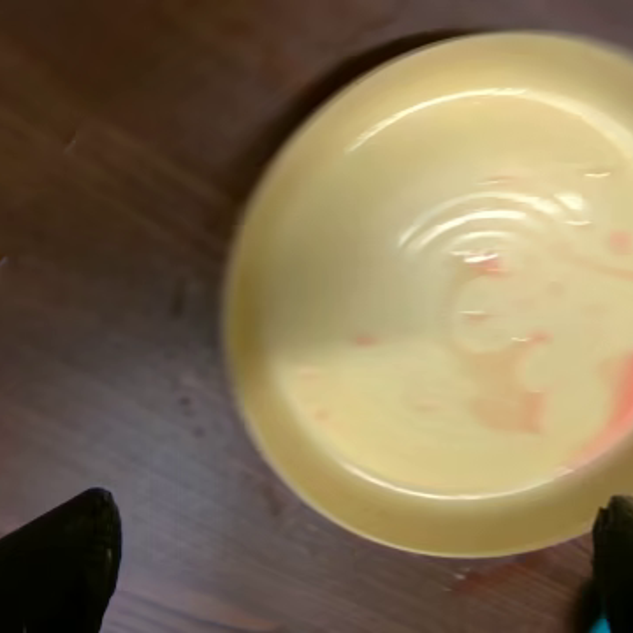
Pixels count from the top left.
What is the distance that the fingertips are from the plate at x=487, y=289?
From the end effector fingertips to the plate at x=487, y=289 it is 0.122 m.
